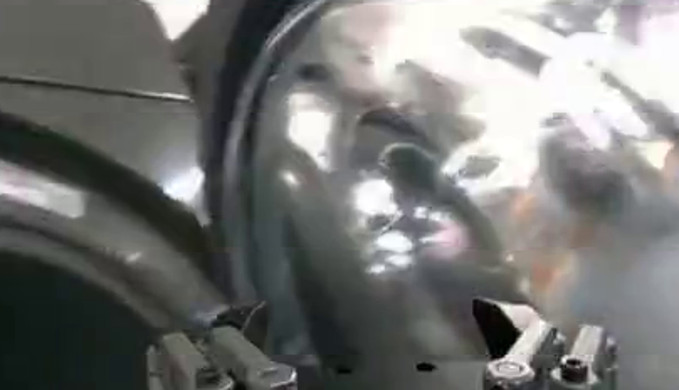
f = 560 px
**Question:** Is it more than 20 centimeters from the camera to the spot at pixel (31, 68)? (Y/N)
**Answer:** Y

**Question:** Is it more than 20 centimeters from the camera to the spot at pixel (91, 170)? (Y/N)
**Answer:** Y

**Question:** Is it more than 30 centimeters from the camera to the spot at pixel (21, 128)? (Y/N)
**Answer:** Y

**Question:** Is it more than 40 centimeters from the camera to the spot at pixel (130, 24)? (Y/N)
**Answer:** Y

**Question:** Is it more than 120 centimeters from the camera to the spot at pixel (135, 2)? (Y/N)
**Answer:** N

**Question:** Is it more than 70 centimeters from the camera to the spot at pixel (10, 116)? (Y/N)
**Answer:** N

